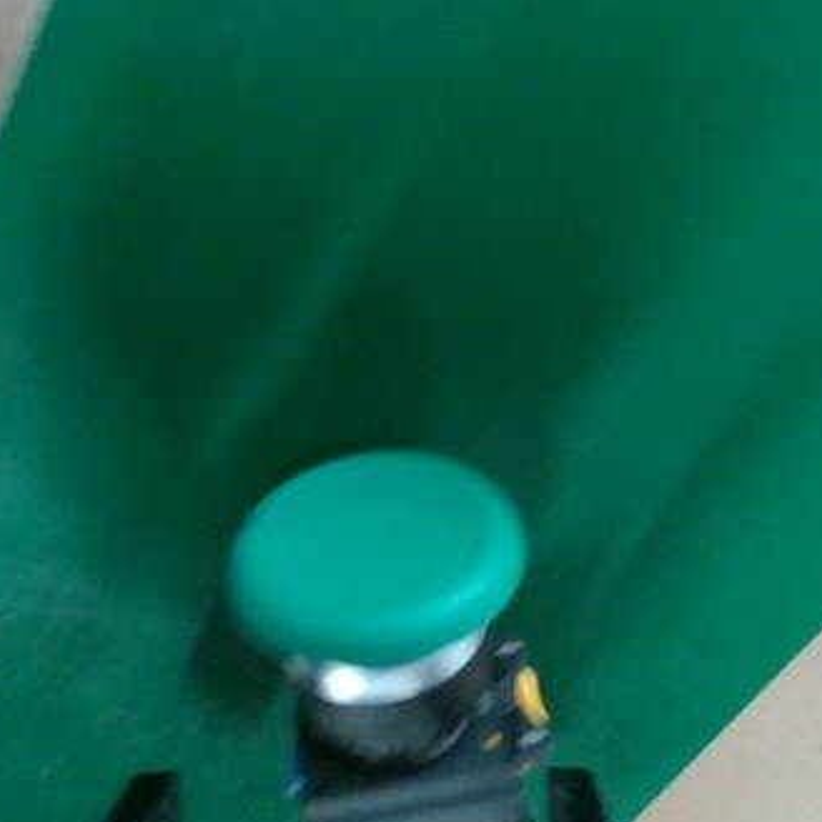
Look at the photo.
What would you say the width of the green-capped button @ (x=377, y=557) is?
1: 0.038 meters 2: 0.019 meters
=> 1
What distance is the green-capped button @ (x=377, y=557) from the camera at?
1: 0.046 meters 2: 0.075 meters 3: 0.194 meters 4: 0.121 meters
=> 4
